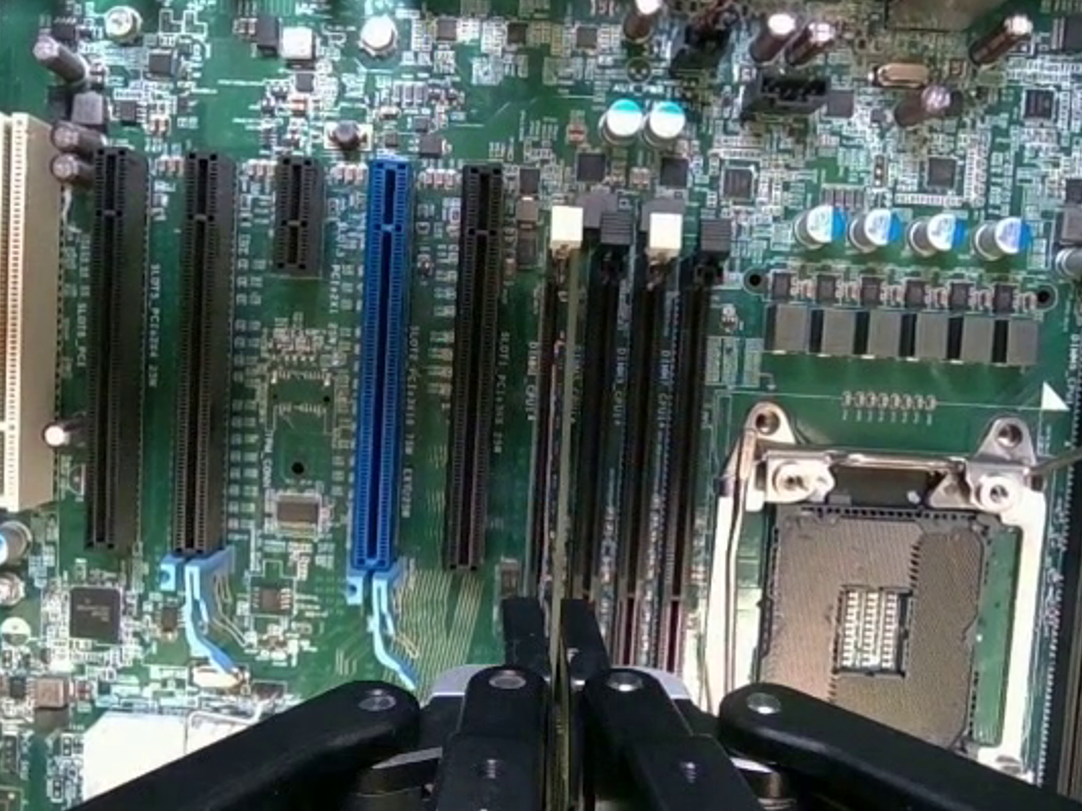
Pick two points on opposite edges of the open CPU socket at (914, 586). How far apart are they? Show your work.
Real span ≈ 7.8 cm
Edges: (707, 569), (1036, 597)
Span in the image = √((1036 − 707)² + (597 − 569)²) = 330 px
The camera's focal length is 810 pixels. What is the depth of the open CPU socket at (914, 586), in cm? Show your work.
Depth = focal length × real span ÷ span in the image = 810 × 7.8 ÷ 330 = 19.1 cm
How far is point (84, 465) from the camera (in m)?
0.186
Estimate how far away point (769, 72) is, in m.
0.173
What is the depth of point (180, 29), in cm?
18.2
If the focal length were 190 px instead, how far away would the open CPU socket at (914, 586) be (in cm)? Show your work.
Depth = focal length × real span ÷ span in the image = 190 × 7.8 ÷ 330 = 4.5 cm
